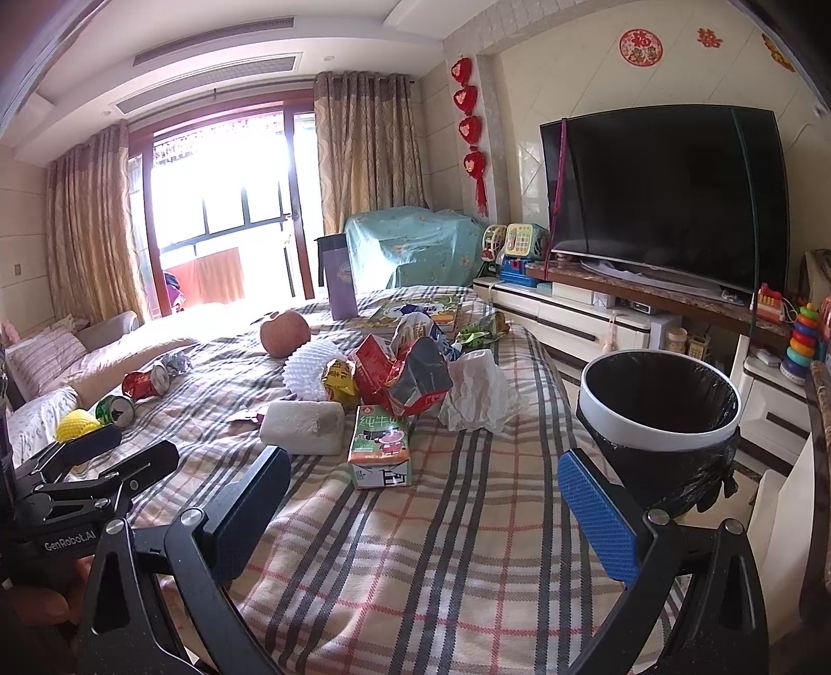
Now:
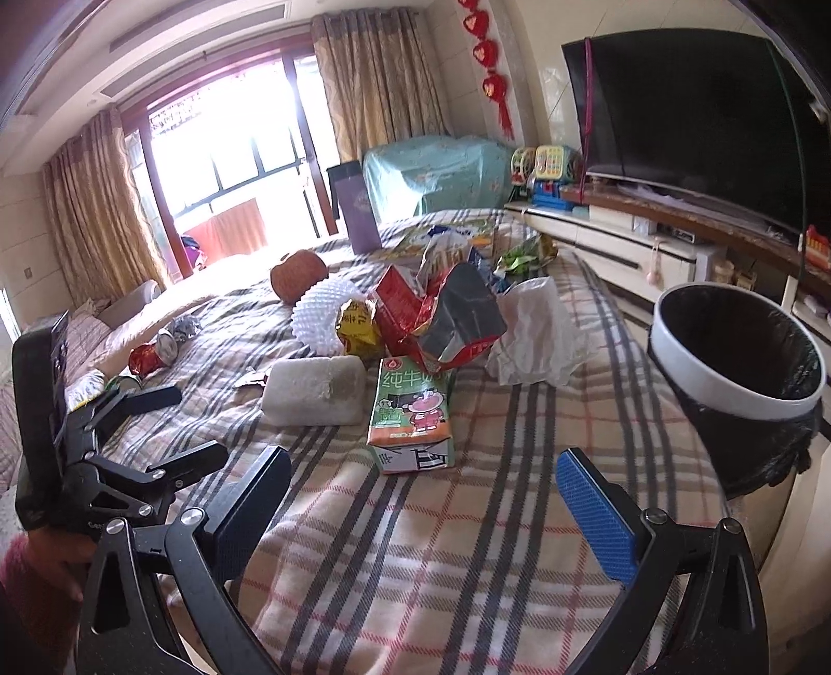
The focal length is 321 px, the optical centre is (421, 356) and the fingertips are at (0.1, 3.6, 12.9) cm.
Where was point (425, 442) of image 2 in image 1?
[390, 463]
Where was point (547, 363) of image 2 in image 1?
[485, 414]
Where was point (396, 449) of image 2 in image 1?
[368, 468]
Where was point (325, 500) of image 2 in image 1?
[312, 504]
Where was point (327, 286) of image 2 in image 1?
[315, 346]
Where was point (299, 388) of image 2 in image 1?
[291, 423]
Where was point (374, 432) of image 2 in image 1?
[353, 454]
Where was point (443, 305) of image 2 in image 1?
[408, 367]
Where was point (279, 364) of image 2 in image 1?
[274, 403]
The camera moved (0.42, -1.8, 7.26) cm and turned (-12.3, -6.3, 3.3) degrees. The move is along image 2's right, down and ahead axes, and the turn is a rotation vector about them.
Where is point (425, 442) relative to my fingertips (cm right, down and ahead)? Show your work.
Same point in image 1: (390, 463)
Lens distortion: small
Without the rotation = (390, 463) rotated by (12.3, 6.3, -3.3) degrees = (430, 391)
Shift in y = 391 − 442 = -51 px
Pixels from centre = 391 − 356 = 35 px
Depth = (focal length × move down − pixels from centre × move ahead) ÷ shift = (321 × (-1.8) − 35 × 7.26) ÷ (-51) = (-577.8 − 254.1) ÷ (-51) = -831.9 ÷ (-51) = 16.3 cm
Right of the camera = (x − centre x) × depth ÷ focal length = (425 − 421) × 16.3 ÷ 321 = 0.2 cm
Down from the camera = (y − centre y) × depth ÷ focal length = (442 − 356) × 16.3 ÷ 321 = 4.4 cm
Offset = (right, down, depth) − fingertips = (0.2, 4.4, 16.3) − (0.1, 3.6, 12.9) = (0.1, 0.8, 3.4) cm
Between the fingers? no
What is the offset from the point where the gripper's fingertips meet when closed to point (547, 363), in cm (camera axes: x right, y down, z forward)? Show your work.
Same point in image 1: (485, 414)
Lens distortion: too large to triangulate
Estimated depth ≈ 21.1 cm
Right of the camera ≈ 8.8 cm
Down from the camera ≈ 0.5 cm
Offset = (right, down, depth) − fingertips = (8.8, 0.5, 21.1) − (0.1, 3.6, 12.9) = (8.7, -3.1, 8.2) cm
Between the fingers? no
